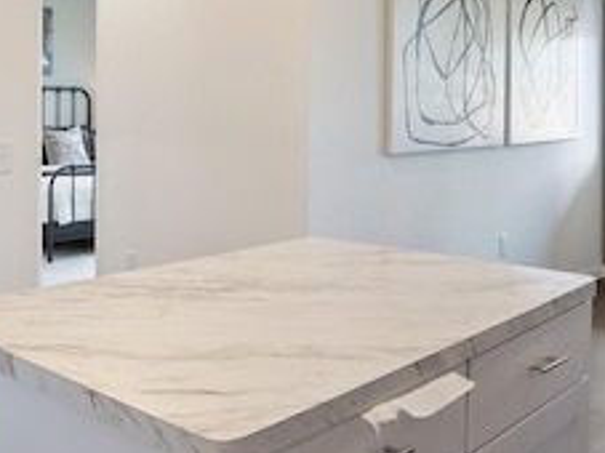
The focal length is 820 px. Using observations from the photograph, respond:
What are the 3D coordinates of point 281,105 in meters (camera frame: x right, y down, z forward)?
(-0.10, -0.55, 3.68)

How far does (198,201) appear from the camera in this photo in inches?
160

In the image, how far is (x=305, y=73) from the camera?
3.58 m

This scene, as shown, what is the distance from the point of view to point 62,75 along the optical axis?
7.84 meters

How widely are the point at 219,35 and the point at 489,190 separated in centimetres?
198

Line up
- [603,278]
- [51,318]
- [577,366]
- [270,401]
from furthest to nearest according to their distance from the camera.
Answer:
[603,278]
[577,366]
[51,318]
[270,401]

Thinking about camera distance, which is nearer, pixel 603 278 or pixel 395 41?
pixel 395 41

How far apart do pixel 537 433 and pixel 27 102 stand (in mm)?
2186

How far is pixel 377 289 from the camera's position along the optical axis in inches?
71.8

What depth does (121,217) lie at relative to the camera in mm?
4405

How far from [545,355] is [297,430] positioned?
2.71 ft

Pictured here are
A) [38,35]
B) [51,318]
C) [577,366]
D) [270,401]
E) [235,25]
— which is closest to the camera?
[270,401]

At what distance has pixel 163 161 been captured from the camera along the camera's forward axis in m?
4.18

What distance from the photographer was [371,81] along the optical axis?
399 cm

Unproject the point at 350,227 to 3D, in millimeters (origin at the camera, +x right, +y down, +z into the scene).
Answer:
(203, -9, 3943)

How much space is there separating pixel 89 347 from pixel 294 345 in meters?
0.33

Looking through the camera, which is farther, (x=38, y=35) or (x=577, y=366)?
(x=38, y=35)

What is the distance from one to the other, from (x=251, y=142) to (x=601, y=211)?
3.64 metres

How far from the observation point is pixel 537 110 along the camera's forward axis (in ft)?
17.6

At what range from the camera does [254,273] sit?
195 centimetres

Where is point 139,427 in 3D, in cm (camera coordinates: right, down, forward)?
(-22, 26, 110)

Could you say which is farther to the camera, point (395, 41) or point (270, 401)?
point (395, 41)

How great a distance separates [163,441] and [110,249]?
139 inches
